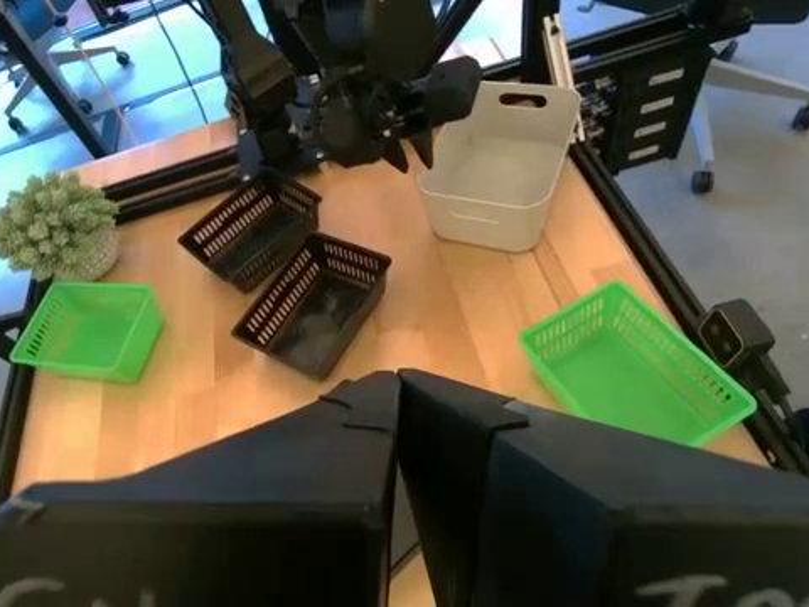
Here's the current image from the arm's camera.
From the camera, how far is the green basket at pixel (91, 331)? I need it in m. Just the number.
0.707
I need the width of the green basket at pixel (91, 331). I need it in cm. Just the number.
15.9
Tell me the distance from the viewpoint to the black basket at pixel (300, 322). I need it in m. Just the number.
0.641
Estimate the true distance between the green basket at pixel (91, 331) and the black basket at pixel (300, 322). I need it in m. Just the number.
0.285
